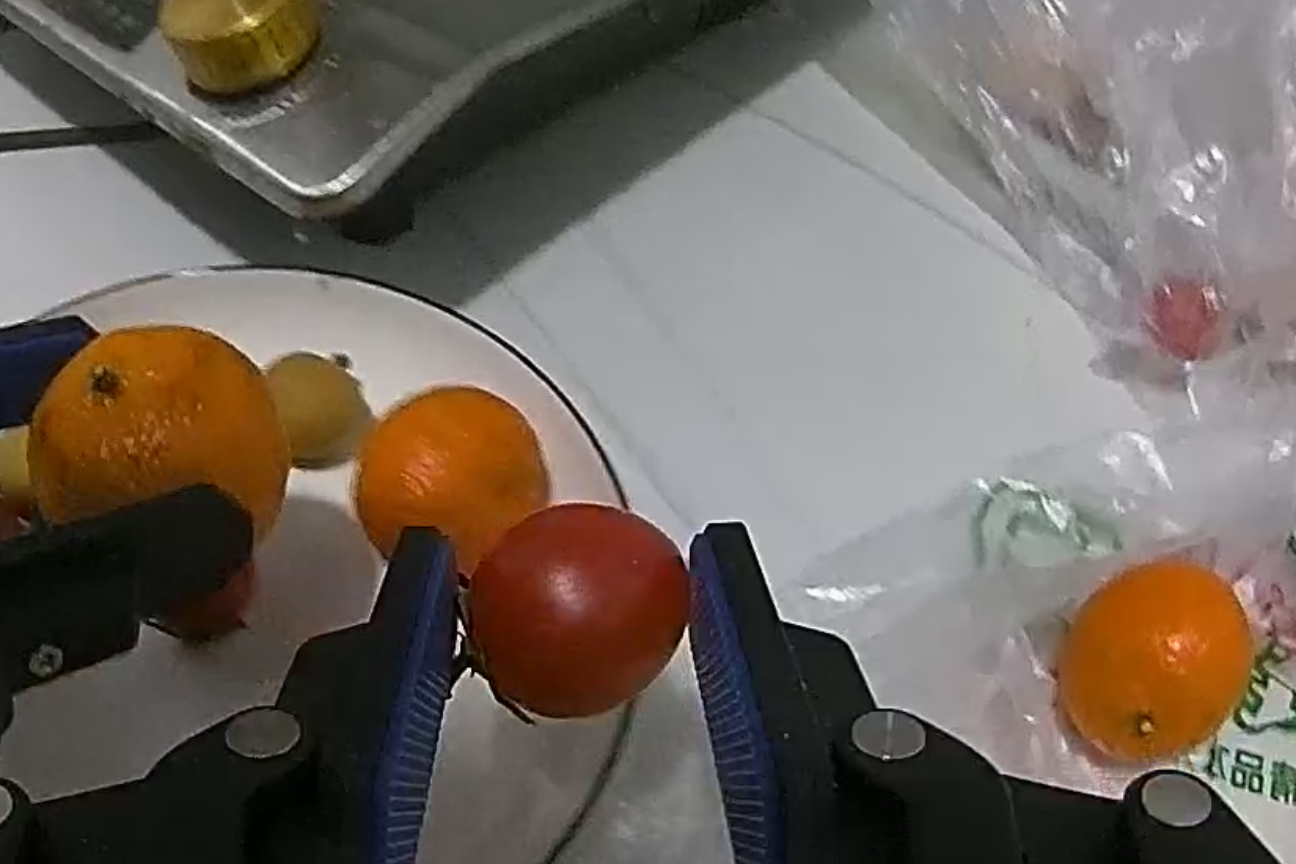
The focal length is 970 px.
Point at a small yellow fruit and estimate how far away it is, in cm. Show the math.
Pixel: (316, 399)
Opposite edges: (301, 352), (341, 462)
Span in pixels = √((341 − 301)² + (462 − 352)²) = 117 px
Real span ≈ 2.7 cm
Distance from the camera = focal length × real span / span in pixels = 970 × 2.7 / 117 = 22.4 cm
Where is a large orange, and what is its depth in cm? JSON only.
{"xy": [1153, 662], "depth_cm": 16.0}
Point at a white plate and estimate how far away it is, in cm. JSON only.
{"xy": [517, 783], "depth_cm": 15.6}
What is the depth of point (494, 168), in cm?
33.1
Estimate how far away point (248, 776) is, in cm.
7.1
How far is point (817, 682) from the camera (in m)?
0.088
